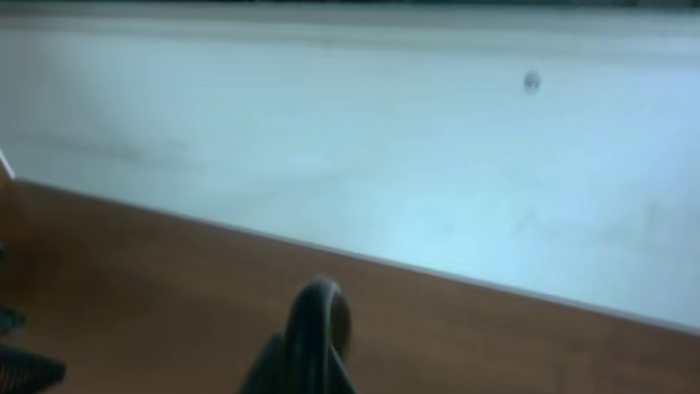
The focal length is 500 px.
How far does the spot at pixel column 428, row 137 lie from the point of view of this shot?
Options: 132.4 centimeters | 63.9 centimeters
Answer:
63.9 centimeters
Please compute the straight-line distance between the spot at pixel column 232, row 388 and the spot at pixel column 555, row 117.
Options: 51.8 centimeters | 106.0 centimeters | 445.0 centimeters | 217.2 centimeters
Answer:
51.8 centimeters
Can you tell how far the spot at pixel column 457, row 126 is from the camera?
Options: 61.5 centimeters | 131.5 centimeters | 28.8 centimeters
Answer:
61.5 centimeters
